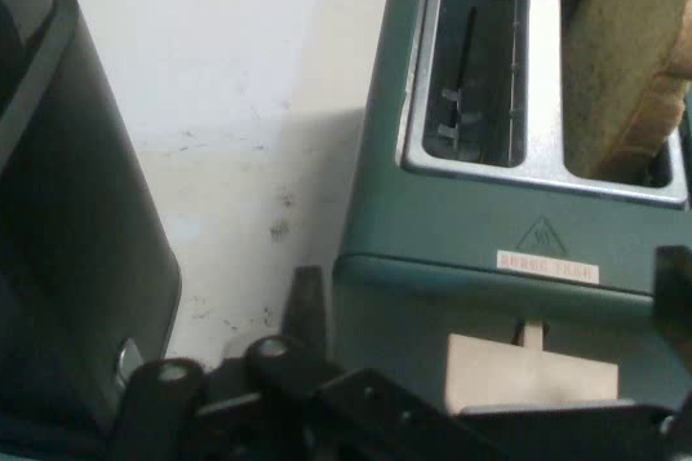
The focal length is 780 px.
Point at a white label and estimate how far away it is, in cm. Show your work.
Position in the image: (546, 264)
Endpoints: (496, 258), (598, 275)
Size in the image = sqrt((598 - 496)^2 + (275 - 258)^2) = 103 px
Real size: about 3.0 cm
Distance = focal length * real size / size in the image = 780 * 3.0 / 103 = 22.7 cm
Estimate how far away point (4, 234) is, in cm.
22.9
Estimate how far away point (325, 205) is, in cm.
44.5
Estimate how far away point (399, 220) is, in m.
0.247
